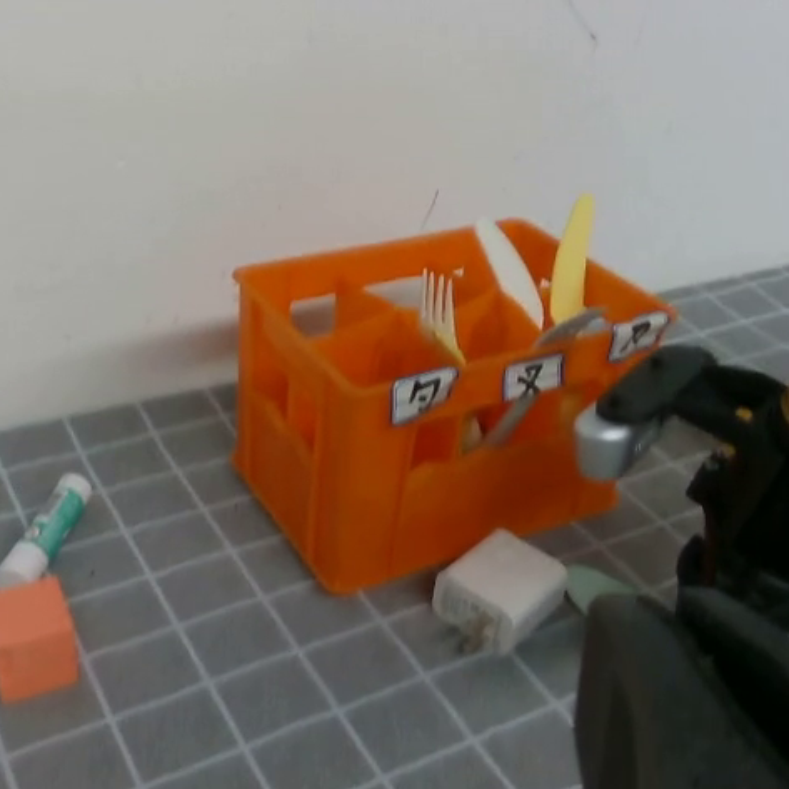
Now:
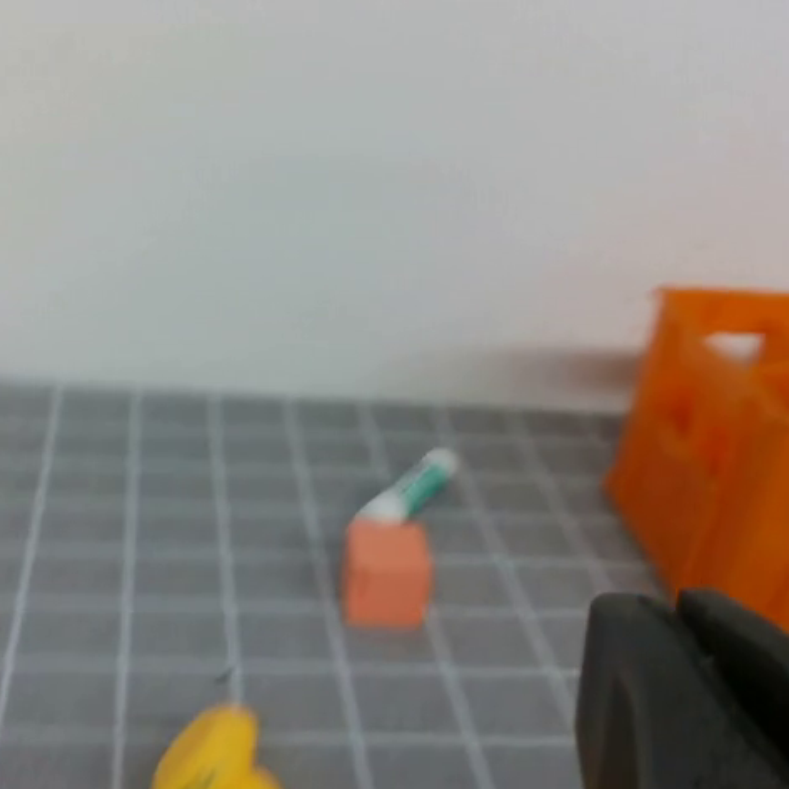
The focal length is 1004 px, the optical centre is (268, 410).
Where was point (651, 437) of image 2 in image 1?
[260, 417]
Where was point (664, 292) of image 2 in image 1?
[245, 275]
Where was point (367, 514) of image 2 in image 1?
[3, 576]
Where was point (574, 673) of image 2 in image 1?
[226, 678]
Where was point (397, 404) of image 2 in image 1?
[24, 427]
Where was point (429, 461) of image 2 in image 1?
[61, 491]
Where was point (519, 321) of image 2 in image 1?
[123, 316]
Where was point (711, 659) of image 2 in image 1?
on the gripper
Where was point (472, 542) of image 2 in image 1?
[120, 564]
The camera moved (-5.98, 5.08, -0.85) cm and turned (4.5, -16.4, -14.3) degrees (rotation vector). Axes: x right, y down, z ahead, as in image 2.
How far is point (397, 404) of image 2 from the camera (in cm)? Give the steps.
In image 1: (24, 427)
Lens distortion: small
With the camera's turn undone = (24, 427) rotated by (-4.5, 16.4, 14.3) degrees = (307, 480)
Parallax in x = 307 - 397 = -90 px
Pixels from centre = 307 - 268 = 39 px
Depth = (focal length × move right - pixels from centre × move ahead) / parallax = (1004 × (-5.98) - 39 × (-0.85)) / (-90) = (-6003.92 - (-33.15)) / (-90) = -5970.77 / (-90) = 66.3 cm
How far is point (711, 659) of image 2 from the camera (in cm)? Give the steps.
In image 1: it moves with the camera, so can't triangulate
Depth by eye ≈ 9.4 cm
